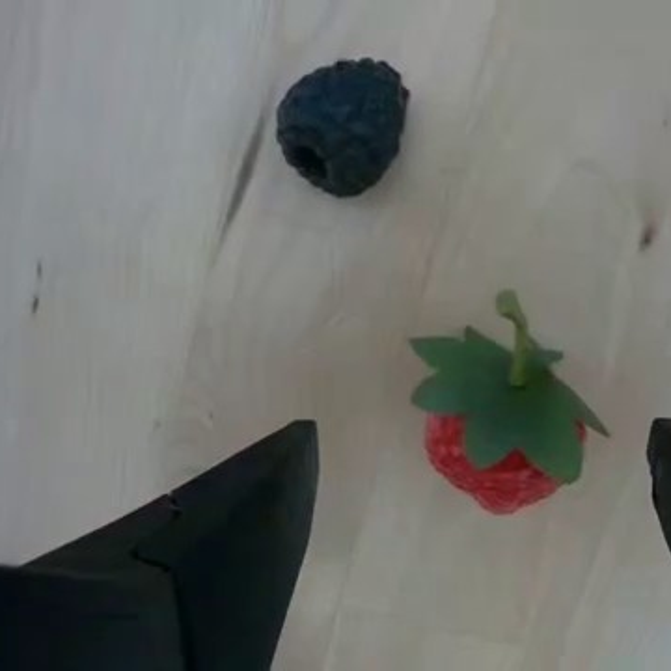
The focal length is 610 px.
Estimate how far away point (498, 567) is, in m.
0.15
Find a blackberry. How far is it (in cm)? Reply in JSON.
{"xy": [345, 127], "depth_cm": 11.4}
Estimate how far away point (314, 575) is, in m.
0.14
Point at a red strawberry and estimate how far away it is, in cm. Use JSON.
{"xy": [504, 429], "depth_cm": 11.4}
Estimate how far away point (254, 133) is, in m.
0.13
